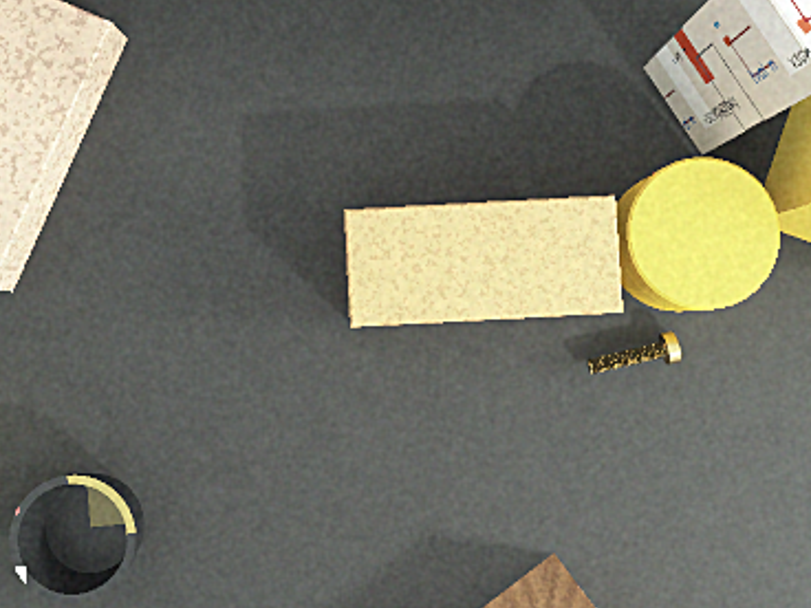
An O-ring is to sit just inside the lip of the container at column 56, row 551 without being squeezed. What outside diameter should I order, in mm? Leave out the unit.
37
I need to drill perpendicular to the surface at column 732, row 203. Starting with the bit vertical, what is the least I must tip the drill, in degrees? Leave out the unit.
0
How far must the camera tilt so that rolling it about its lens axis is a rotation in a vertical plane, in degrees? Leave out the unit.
89
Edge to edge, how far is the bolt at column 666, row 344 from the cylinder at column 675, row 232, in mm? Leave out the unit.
7
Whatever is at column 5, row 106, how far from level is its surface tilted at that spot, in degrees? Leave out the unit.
0
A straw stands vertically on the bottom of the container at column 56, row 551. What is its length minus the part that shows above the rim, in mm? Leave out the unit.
20
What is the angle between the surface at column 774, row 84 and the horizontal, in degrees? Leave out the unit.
90
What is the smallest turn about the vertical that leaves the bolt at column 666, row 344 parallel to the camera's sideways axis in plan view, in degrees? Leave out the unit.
13
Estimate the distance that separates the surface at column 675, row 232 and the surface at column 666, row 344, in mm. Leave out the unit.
45
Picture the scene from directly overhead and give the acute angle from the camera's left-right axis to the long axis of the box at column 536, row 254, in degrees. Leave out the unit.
3
